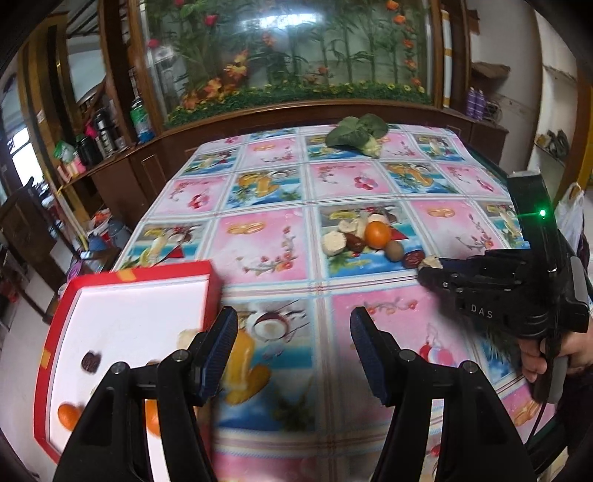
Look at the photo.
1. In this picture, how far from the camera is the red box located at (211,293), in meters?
0.195 m.
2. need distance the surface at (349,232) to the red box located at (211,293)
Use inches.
6.6 in.
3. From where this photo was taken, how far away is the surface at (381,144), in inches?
18.9 in.
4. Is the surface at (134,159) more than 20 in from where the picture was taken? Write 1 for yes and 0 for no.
1
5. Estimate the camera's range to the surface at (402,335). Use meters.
0.179 m.
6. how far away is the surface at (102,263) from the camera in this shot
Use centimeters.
69.5 cm.
